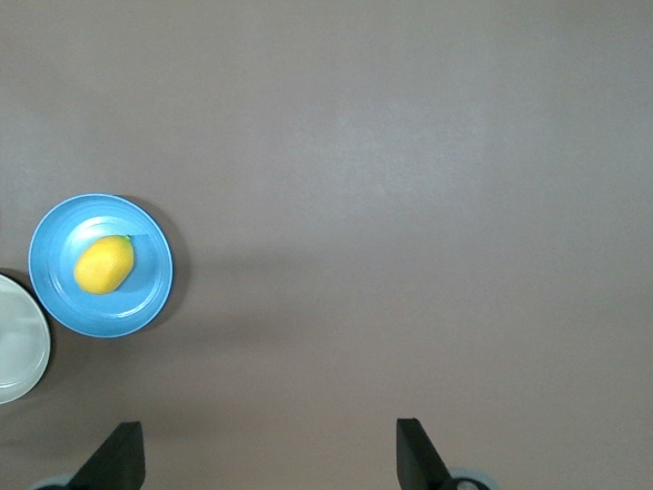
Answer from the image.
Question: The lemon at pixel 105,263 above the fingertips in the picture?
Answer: Yes.

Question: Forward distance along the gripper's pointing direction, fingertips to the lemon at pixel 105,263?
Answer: Roughly 373 millimetres.

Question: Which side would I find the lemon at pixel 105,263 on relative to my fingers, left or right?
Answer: Left.

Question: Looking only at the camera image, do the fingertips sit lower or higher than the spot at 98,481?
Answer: Higher.

